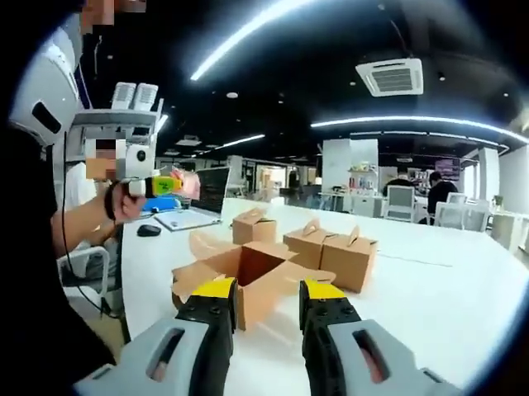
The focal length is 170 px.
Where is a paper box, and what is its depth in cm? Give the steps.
Location: (250, 226)
Endpoints: (232, 227), (276, 225)
Size in pixels = √((276 - 232)² + (227 - 225)²) = 44 px
Real size ≈ 13.0 cm
Depth = focal length · real size / size in pixels = 170 · 13.0 / 44 = 50.2 cm
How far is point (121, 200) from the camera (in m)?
0.237
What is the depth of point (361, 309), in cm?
21.4
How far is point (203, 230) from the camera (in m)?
0.650
